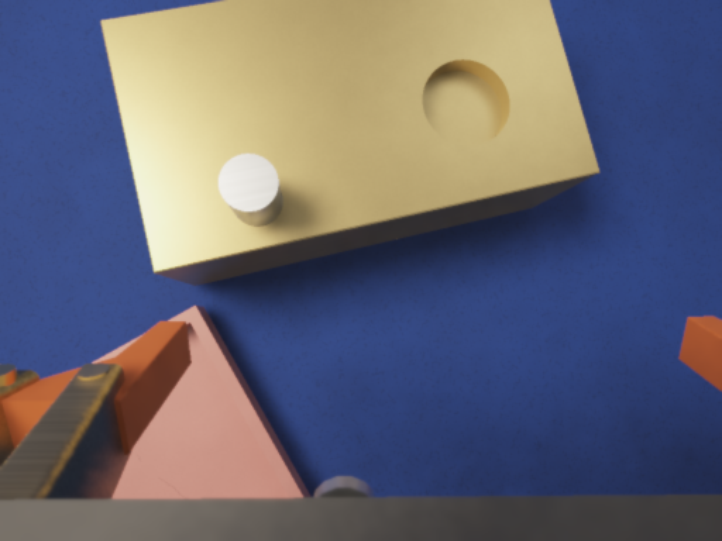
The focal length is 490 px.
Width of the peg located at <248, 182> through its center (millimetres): 16 mm
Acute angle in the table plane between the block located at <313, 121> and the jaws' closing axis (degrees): 13°
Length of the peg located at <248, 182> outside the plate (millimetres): 21 mm
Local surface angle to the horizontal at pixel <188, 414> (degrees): 0°
